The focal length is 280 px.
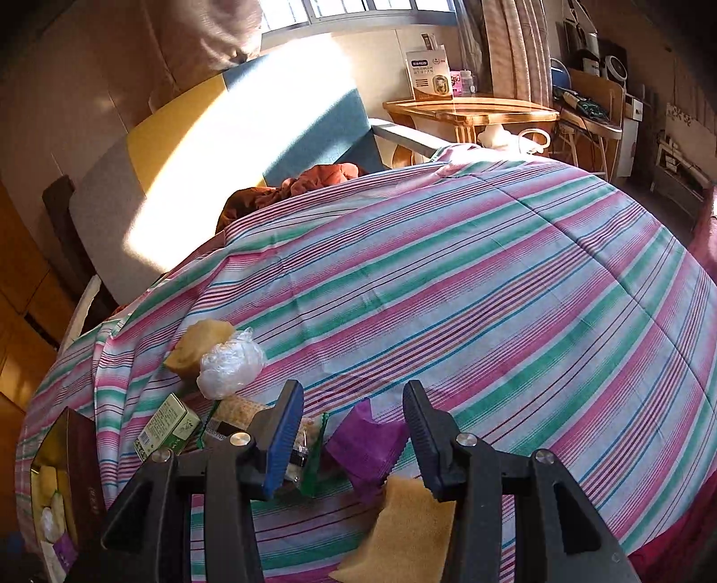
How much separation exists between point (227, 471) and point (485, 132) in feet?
3.43

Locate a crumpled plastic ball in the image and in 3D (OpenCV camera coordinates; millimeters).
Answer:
[231, 363], at (-94, 39, 198)

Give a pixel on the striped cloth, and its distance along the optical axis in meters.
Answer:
(493,278), 0.246 meters

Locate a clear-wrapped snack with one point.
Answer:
(305,447)

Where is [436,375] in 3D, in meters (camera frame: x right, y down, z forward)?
(0.065, 0.048, 0.202)

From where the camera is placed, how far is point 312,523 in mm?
148

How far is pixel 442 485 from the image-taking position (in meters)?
0.06

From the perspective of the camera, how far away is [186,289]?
0.32m

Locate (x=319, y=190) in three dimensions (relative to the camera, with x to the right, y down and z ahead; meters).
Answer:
(-0.050, -0.187, 0.390)

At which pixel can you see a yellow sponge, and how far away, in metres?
(403,534), 0.096 metres

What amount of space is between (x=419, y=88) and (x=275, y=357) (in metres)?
1.06

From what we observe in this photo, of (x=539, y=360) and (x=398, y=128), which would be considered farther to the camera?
(x=398, y=128)

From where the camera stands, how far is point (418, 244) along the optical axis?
0.988ft

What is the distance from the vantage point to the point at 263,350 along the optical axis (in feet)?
0.85

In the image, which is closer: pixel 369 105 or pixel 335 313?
pixel 335 313

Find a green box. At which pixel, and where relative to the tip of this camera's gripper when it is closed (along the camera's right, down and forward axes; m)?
(168, 426), offset (-0.161, 0.062, 0.056)

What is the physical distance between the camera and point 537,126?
62.1cm

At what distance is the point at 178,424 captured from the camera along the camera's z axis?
19.2 cm

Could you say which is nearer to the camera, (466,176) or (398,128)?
(466,176)

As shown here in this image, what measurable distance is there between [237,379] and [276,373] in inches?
1.75

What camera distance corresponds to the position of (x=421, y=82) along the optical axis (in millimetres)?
730

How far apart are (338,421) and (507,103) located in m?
1.16
